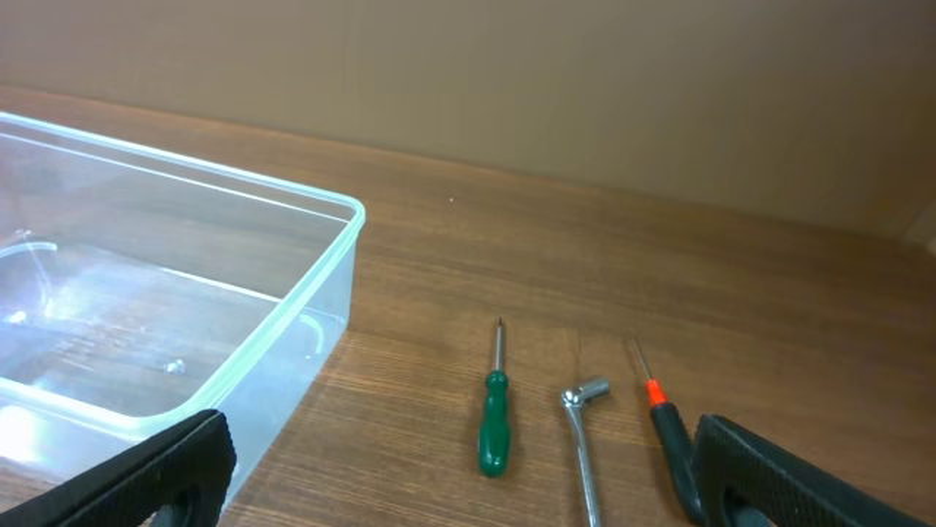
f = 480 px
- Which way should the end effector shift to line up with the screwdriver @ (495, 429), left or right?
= right
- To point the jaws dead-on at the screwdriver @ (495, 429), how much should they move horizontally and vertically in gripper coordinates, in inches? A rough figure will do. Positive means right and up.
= [1, -5]
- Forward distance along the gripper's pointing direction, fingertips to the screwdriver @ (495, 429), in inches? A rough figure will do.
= 6
